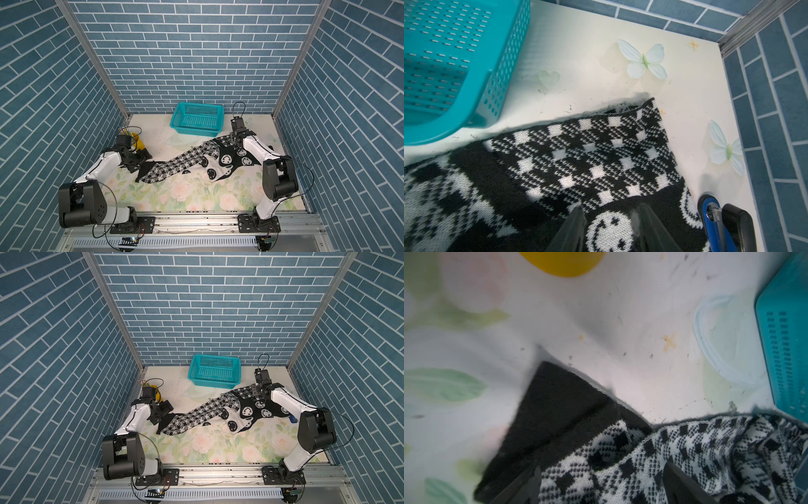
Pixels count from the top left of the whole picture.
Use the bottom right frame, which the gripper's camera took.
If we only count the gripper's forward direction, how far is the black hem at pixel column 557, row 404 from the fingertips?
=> In the pointing direction, the distance still to close between the jaws and the black hem at pixel column 557, row 404 is 62 mm.
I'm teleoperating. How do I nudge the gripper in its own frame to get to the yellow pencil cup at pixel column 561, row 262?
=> The fingertips will meet the yellow pencil cup at pixel column 561, row 262 after a gripper-frame move of 34 mm left, 122 mm up and 90 mm forward.
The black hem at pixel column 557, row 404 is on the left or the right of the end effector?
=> To line up with the black hem at pixel column 557, row 404, the gripper must shift left.
